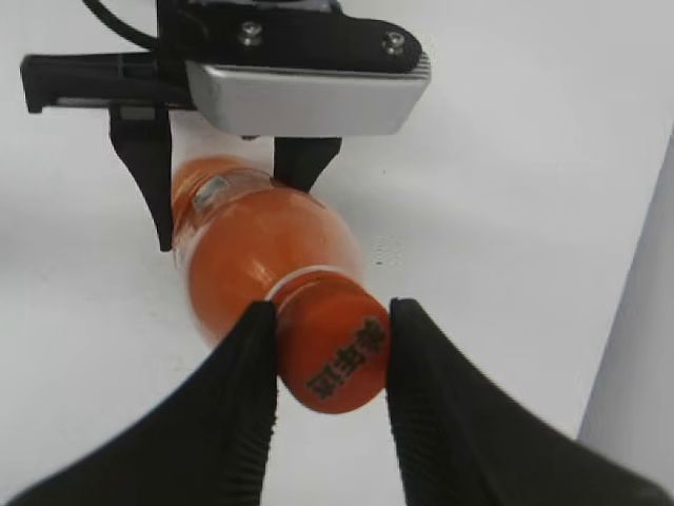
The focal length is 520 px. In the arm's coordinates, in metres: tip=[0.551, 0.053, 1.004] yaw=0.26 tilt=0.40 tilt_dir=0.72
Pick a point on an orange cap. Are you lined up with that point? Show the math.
Orange cap: pixel (338, 353)
Where the gripper would land: (334, 341)
Gap right in the picture ≈ -0.001 m
Gap up in the picture ≈ 0.000 m
Picture right, in the arm's axes = (cos(yaw), sin(yaw)) = (cos(0.26), sin(0.26)) = (0.966, 0.257)
Picture up, in the arm's axes = (-sin(yaw), cos(yaw)) = (-0.257, 0.966)
Move = gap right * picture right + gap up * picture up = -0.001 * (0.966, 0.257) + 0.000 * (-0.257, 0.966) = (-0.001, 0.000) m
Target = tip + move = (0.551, 0.053) + (-0.001, 0.000) = (0.550, 0.053) m
Length of the move = sqrt((-0.001)^2 + 0.000^2) = 0.001 m
Lined up (within 0.02 m)? 0.001 < 0.02, so yes
